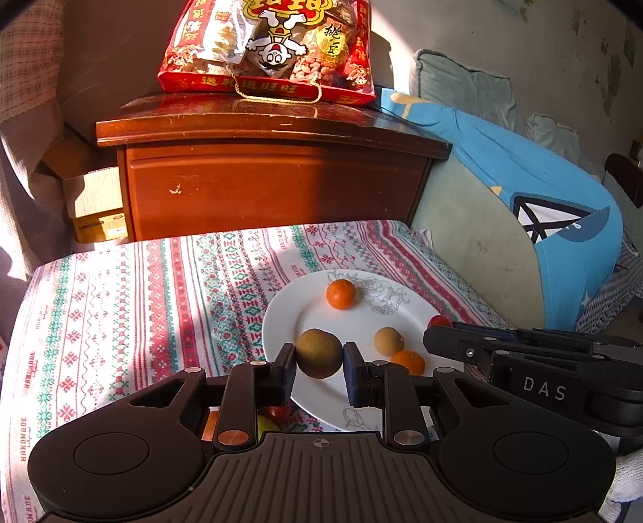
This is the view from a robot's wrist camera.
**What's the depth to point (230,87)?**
Point (230,87) lies at roughly 444 millimetres from the camera.

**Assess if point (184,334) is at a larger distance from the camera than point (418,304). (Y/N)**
N

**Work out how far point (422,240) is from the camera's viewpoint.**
Point (422,240) lies at roughly 496 millimetres from the camera.

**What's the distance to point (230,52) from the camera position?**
Point (230,52) is at a depth of 381 millimetres.

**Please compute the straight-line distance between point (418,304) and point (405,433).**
The 3D distance between point (418,304) and point (405,433) comes to 295 millimetres.

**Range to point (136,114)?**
The range from the camera to point (136,114) is 261 millimetres.

